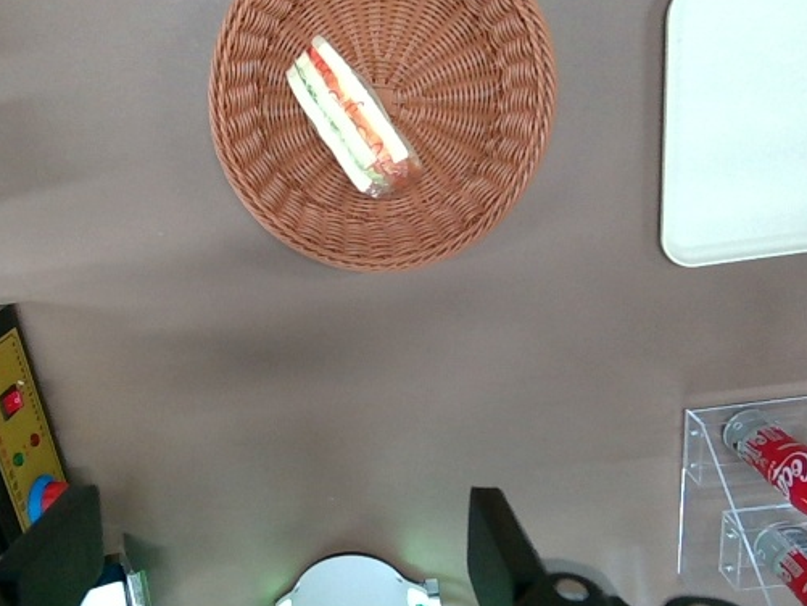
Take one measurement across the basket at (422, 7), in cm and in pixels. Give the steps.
Actual size ≈ 28.8 cm
Edges: (210, 89), (553, 89)
Apparent size = 553 - 210 = 343 px
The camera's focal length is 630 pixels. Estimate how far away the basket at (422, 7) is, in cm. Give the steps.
Depth = focal length · actual size / apparent size = 630 · 28.8 / 343 = 52.9 cm
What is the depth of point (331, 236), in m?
0.59
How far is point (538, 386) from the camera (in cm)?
67.2
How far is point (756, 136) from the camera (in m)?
0.58
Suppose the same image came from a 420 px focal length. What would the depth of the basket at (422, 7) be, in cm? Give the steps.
Depth = focal length · actual size / apparent size = 420 · 28.8 / 343 = 35.3 cm
